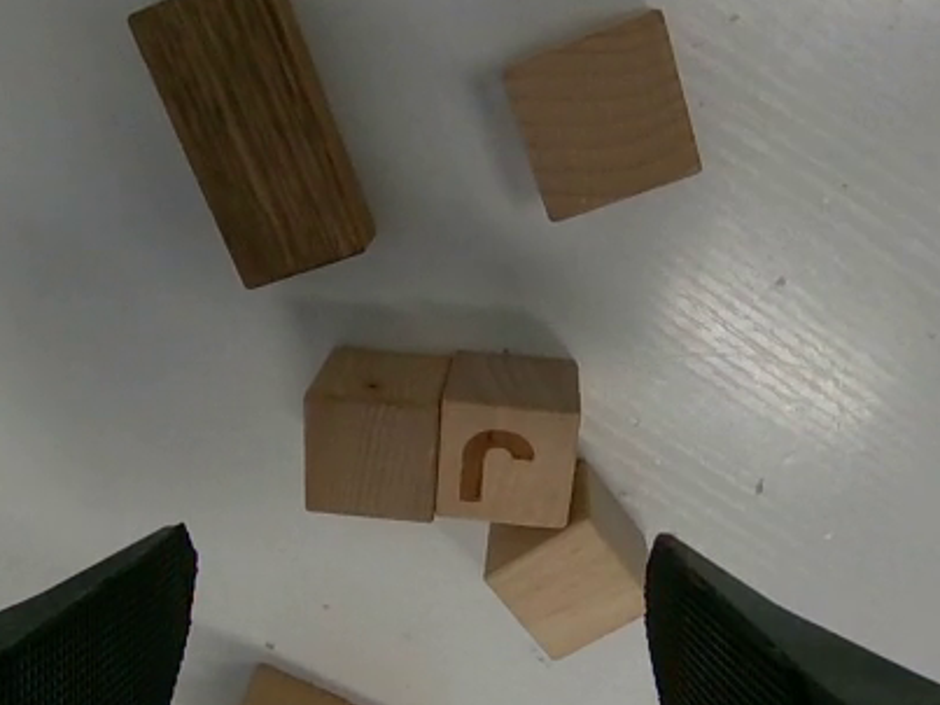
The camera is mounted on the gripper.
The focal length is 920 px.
If you cut the photo vertically between the darker long block seen at (x=253, y=124) and the tilted cube seen at (x=570, y=580), would the tilted cube seen at (x=570, y=580) be on the left-hand piece?
no

Want the darker long block seen at (x=253, y=124) closer to the image centre? Push it from which side, right or left?
left

